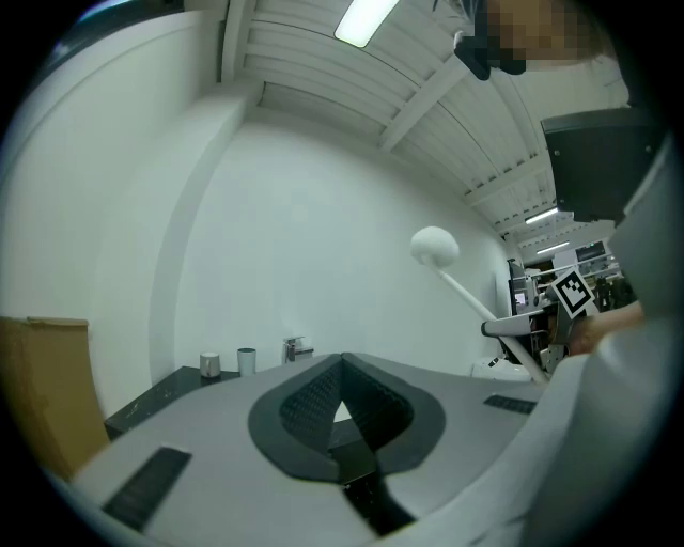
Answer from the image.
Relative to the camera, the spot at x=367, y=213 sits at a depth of 1.32 m.
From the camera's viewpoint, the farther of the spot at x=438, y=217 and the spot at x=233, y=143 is the spot at x=438, y=217.
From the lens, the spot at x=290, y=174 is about 1.07 m away.
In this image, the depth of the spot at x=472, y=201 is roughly 2.52 m.
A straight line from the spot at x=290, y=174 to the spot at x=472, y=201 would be 3.34 m long.
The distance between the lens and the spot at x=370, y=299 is 1.15 m.
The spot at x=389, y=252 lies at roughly 1.33 m from the camera.
